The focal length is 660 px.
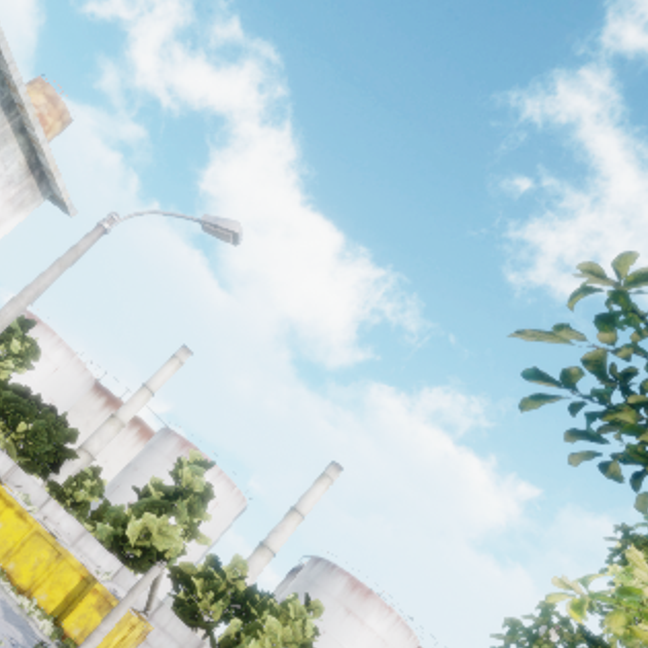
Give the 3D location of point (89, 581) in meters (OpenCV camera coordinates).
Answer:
(-9.79, 10.74, 25.14)

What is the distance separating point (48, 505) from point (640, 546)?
30826 mm

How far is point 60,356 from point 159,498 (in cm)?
4291

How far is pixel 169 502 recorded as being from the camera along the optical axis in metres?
35.2

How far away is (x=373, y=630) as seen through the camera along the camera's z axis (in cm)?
5939

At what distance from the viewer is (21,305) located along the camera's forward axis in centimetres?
1227

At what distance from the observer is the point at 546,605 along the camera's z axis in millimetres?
10860

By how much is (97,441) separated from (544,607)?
61.8 m

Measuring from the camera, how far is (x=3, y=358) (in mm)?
42592

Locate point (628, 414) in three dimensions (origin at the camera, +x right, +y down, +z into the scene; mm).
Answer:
(1030, 339, 2512)

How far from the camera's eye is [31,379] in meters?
70.6

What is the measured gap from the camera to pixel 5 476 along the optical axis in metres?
34.0

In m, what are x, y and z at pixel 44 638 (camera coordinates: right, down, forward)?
(-10.24, 11.55, 21.59)

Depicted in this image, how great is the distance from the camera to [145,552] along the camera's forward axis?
112 ft

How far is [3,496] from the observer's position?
26.6 m
